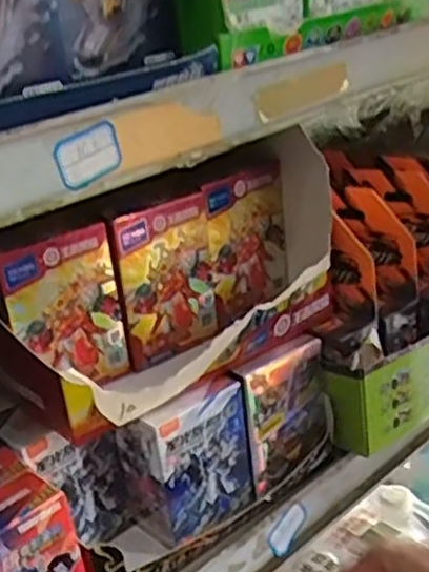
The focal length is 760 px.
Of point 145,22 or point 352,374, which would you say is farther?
point 352,374

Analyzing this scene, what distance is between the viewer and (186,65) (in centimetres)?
45.3

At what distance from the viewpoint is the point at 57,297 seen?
1.518ft

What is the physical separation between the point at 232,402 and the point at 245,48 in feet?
0.721

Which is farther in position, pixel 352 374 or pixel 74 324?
pixel 352 374

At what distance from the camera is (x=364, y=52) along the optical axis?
0.558m

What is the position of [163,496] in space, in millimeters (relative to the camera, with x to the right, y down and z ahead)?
(-33, 138, 488)

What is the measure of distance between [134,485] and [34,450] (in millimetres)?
83

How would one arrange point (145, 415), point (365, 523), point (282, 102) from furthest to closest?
point (365, 523), point (282, 102), point (145, 415)

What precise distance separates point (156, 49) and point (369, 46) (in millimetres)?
164

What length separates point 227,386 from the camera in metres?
0.494

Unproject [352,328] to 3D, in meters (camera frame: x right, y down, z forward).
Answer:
(0.099, 0.031, 0.550)

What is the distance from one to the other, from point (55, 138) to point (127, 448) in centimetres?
20.7

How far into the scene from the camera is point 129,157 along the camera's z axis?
430 millimetres

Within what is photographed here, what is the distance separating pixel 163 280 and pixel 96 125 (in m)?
0.128

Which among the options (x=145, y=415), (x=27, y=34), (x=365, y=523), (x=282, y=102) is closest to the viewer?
(x=27, y=34)

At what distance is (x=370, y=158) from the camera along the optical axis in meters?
0.665

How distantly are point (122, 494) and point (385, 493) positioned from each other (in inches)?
13.62

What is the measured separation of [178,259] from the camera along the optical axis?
0.512 meters

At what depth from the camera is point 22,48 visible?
16.22 inches

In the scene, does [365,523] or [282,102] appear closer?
[282,102]

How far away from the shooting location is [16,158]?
38.0 cm

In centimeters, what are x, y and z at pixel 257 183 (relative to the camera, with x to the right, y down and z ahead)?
(3.0, -7.1, 55.5)
